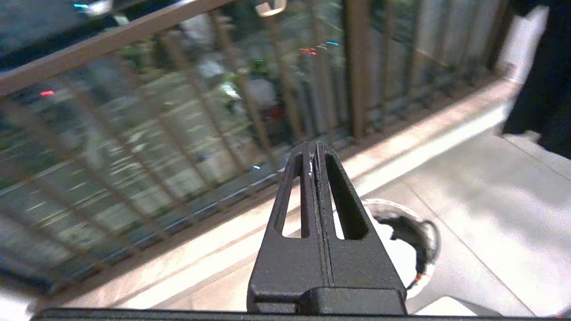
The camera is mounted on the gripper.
In this photo, does the spot at [499, 43] lie less than 920 mm from the point the shot was taken from? No
Could you estimate how far the spot at [238, 145] is from the camera? 1072 mm
Could you estimate how far the spot at [46, 45] is from the camera? 649 mm
How distant is the spot at [401, 190] from the spot at [238, 145]? 810 mm
Looking at this photo, what's the depth of the spot at [120, 172]? 944 mm
What distance is the spot at [401, 190] from the camera at? 1388 mm
What's the depth to the spot at [423, 107]? 1355 mm
Please report the distance between the lens and the spot at [47, 278]. 1126 mm
